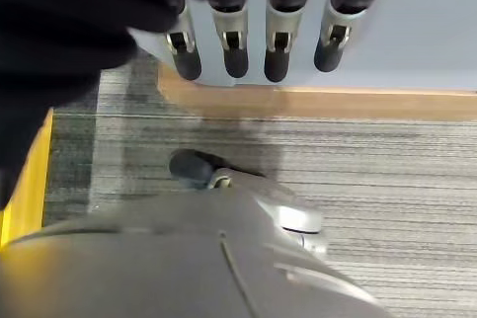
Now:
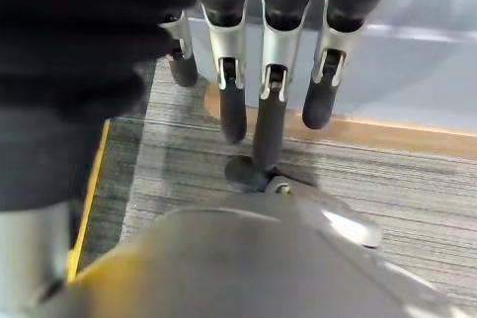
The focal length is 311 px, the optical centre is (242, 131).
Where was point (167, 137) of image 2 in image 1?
[124, 130]
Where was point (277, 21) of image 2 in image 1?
on the gripper
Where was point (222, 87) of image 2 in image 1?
moved
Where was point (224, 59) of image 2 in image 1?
moved
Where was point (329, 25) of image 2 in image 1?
on the gripper
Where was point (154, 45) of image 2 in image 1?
on the gripper
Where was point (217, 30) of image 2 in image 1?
moved
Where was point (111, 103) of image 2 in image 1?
on the gripper
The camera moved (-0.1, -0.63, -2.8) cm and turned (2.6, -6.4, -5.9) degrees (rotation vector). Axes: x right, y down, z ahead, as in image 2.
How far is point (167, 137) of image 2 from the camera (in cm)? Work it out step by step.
Same point in image 1: (124, 130)
Lens distortion: small
With the camera's turn undone = (124, 130) rotated by (-2.6, 6.4, 5.9) degrees = (162, 134)
Parallax in x = 162 - 167 = -5 px, too small to triangulate
Estimated depth ≈ 61.6 cm
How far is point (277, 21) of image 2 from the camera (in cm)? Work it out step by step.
Same point in image 1: it moves with the camera, so can't triangulate
Estimated depth ≈ 11.0 cm
